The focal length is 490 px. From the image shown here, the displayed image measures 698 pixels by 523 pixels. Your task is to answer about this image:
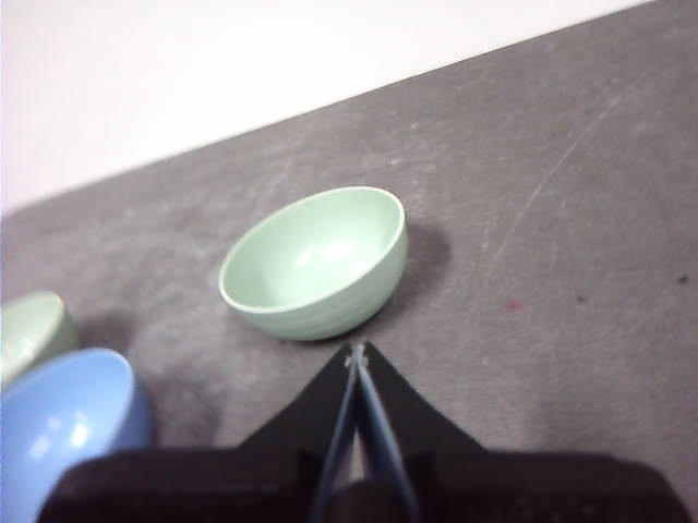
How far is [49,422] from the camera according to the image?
13.17 inches

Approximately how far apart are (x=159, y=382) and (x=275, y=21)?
546 millimetres

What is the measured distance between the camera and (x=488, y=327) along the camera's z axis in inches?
11.59

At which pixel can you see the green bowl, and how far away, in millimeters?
(316,263), 389 millimeters

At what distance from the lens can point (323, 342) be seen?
339mm

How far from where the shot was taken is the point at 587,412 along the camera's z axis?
9.14 inches

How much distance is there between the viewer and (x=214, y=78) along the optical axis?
30.11 inches

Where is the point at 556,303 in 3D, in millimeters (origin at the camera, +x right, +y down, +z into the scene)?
(117, 26, 290)

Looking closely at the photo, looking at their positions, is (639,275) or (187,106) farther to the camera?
(187,106)

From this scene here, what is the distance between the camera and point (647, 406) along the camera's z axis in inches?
8.82

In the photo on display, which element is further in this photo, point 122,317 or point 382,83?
point 382,83

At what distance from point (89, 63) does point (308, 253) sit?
2.031 ft

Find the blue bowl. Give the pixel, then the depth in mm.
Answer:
[65, 432], 335 mm

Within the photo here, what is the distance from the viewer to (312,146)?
2.142ft

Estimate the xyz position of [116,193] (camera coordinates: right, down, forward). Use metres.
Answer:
(-0.397, -0.109, 0.812)

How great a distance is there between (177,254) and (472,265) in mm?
340

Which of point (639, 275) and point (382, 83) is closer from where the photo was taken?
point (639, 275)

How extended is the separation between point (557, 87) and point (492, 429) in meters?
0.407

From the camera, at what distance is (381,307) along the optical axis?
320mm
